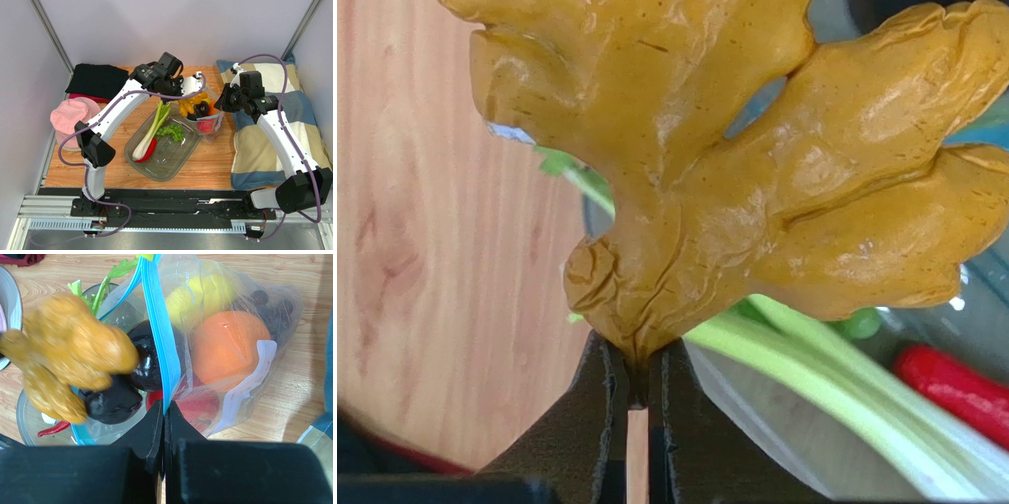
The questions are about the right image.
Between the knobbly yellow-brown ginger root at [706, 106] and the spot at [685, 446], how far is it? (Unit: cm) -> 5.8
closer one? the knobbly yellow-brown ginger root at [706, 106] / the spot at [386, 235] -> knobbly yellow-brown ginger root at [706, 106]
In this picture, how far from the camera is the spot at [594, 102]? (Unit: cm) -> 11.4
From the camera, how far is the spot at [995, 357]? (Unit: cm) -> 36.2
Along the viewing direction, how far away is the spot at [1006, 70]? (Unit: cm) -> 11.7
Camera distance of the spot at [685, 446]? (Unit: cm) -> 8.5
